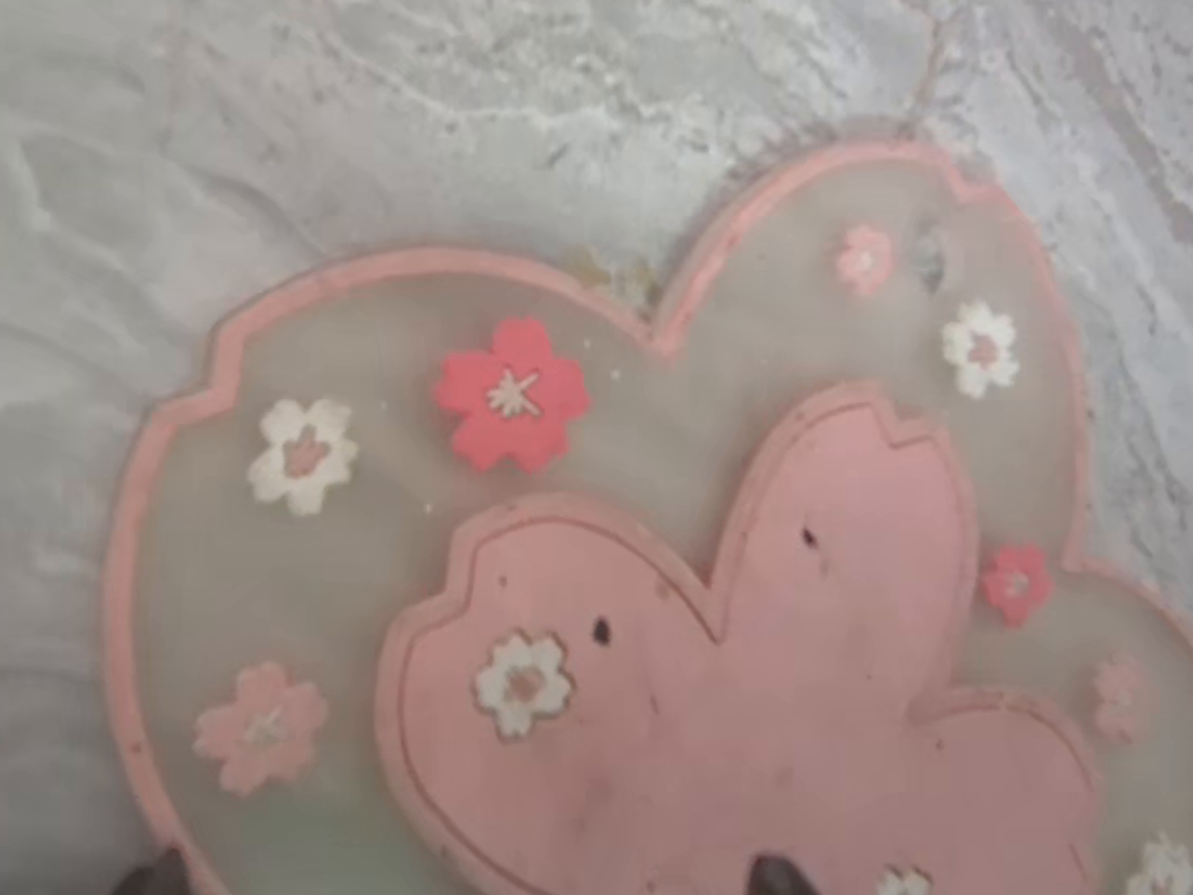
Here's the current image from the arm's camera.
how wide would u say the pink flower @ (517,393) is

1.5cm

Distance between the flower-shaped coaster @ (583,604) and the pink flower @ (517,393) please
(1) 0.2cm (2) 0.5cm (3) 1.0cm (4) 2.2cm

4

What's the distance from my viewpoint to the flower-shaped coaster @ (583,604)?
(1) 17.9cm (2) 27.9cm (3) 43.7cm (4) 11.4cm

4

